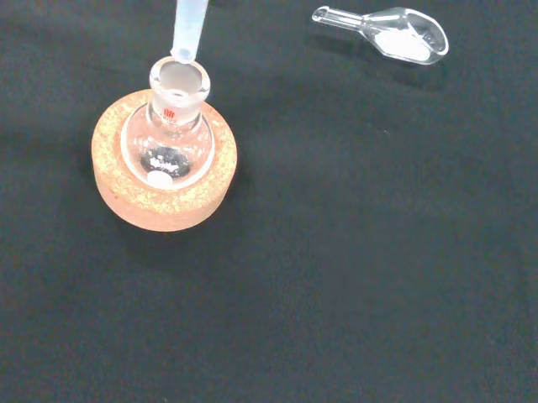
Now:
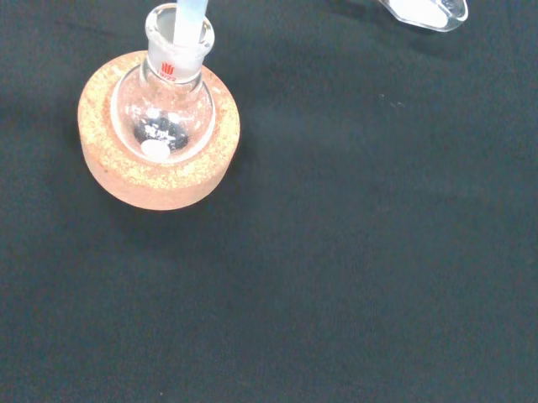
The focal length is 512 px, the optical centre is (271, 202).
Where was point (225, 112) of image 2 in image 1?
[223, 142]
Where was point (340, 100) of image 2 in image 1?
[330, 129]
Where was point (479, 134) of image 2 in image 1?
[460, 159]
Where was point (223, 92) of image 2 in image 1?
[221, 125]
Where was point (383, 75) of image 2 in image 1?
[370, 105]
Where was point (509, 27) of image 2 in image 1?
[489, 59]
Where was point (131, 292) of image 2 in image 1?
[138, 307]
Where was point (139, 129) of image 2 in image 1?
[146, 161]
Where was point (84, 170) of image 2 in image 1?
[96, 196]
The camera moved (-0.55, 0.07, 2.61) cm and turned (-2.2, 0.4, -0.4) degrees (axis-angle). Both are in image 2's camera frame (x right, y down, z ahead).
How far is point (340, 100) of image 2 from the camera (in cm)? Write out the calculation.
In image 1: (330, 129)
Lens distortion: small
With the camera's turn undone = (330, 129) rotated by (2.2, -0.4, 0.4) degrees = (327, 109)
Disparity in x = 327 − 340 = -13 px
Pixels from centre = 327 − 271 = 56 px
Depth = (focal length × move right − pixels from centre × move ahead) / disparity = (512 × (-0.55) − 56 × 2.61) / (-13) = (-281.6 − 146.16) / (-13) = -427.76 / (-13) = 32.9 cm
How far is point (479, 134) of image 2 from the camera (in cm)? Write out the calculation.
In image 1: (460, 159)
Lens distortion: small
With the camera's turn undone = (460, 159) rotated by (2.2, -0.4, 0.4) degrees = (457, 141)
Disparity in x = 457 − 479 = -22 px
Pixels from centre = 457 − 271 = 186 px
Depth = (focal length × move right − pixels from centre × move ahead) / disparity = (512 × (-0.55) − 186 × 2.61) / (-22) = (-281.6 − 485.46) / (-22) = -767.06 / (-22) = 34.9 cm
